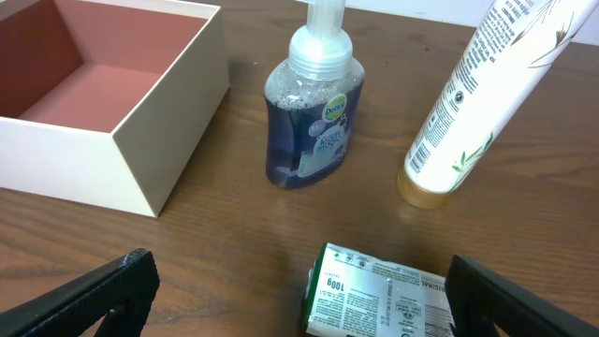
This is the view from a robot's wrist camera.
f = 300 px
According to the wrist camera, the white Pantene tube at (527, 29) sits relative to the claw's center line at 0.071 metres up.
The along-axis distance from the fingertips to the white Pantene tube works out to 0.092 metres.
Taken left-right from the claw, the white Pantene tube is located 0.113 metres to the right.
